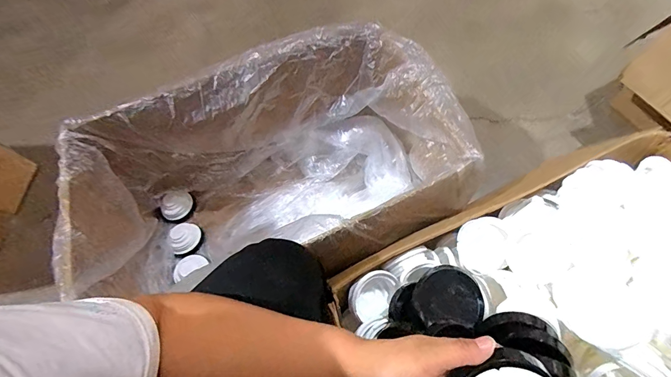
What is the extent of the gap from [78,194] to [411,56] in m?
0.64

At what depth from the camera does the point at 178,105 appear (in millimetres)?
708

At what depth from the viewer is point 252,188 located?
0.96m

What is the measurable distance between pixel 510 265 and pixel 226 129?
60.9 centimetres

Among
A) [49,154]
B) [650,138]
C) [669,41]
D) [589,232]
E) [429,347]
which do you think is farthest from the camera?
[49,154]

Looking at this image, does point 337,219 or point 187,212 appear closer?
point 337,219

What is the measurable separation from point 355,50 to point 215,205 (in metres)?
0.53

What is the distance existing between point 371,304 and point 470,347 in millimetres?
301

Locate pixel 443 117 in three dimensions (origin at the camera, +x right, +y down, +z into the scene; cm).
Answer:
(19.6, -12.8, 62.9)

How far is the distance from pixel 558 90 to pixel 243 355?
1.13 m

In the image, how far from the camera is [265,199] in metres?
0.91

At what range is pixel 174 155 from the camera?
2.721ft

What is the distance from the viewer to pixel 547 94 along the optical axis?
40.70 inches

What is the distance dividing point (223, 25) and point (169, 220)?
0.71m

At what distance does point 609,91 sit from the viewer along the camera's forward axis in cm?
99.8

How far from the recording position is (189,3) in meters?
1.23

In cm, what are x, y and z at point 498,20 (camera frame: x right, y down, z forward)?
(54.5, -56.2, 114.9)

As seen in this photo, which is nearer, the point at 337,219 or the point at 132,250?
the point at 337,219

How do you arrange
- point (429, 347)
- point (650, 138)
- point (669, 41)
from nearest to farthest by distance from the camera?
point (429, 347) → point (650, 138) → point (669, 41)

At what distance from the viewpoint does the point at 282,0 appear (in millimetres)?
1263

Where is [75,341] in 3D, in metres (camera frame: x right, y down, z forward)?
(-0.176, 0.104, 0.254)

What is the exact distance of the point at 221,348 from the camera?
0.33 m
